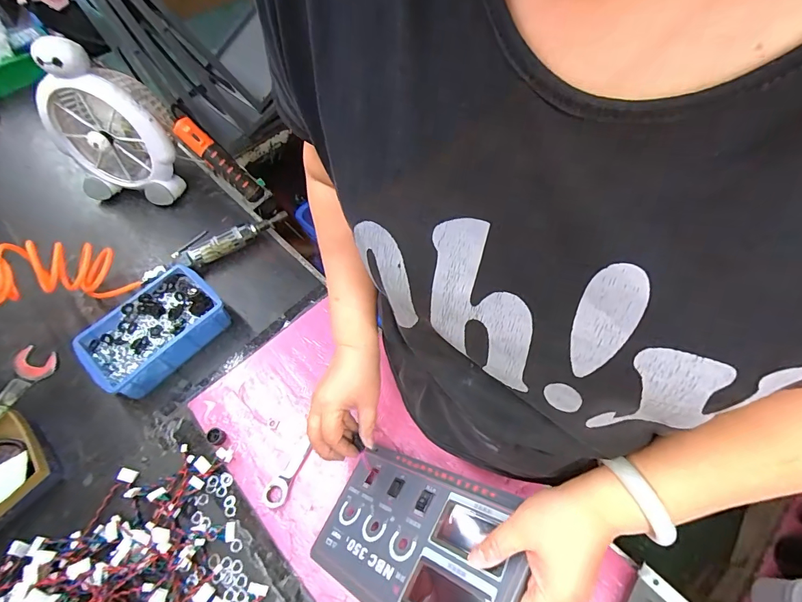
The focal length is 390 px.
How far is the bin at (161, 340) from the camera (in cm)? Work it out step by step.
Edges: (92, 381), (214, 290)
True size ≈ 24.2 cm
Size in the image = √((214 − 92)² + (381 − 290)²) = 152 px
Depth = focal length × true size ÷ size in the image = 390 × 24.2 ÷ 152 = 62.1 cm
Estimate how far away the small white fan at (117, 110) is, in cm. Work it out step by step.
Edges: (54, 34), (161, 206)
True size ≈ 39.0 cm
Size in the image = √((161 − 54)² + (206 − 34)²) = 203 px
Depth = focal length × true size ÷ size in the image = 390 × 39.0 ÷ 203 = 74.9 cm
